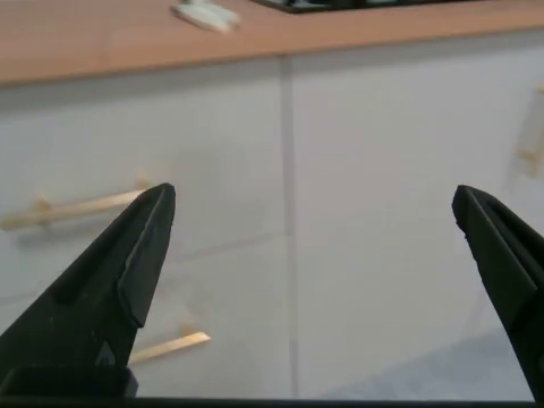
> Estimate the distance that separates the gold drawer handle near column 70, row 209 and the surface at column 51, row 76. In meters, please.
Roughly 0.124 meters
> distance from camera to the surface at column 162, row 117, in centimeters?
Roughly 33.5 centimeters
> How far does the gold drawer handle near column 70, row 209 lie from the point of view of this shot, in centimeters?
Roughly 35.5 centimeters
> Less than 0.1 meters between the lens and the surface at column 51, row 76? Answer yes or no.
No
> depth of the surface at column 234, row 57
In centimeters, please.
Roughly 32.7 centimeters
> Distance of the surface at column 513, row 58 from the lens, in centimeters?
Roughly 43.7 centimeters
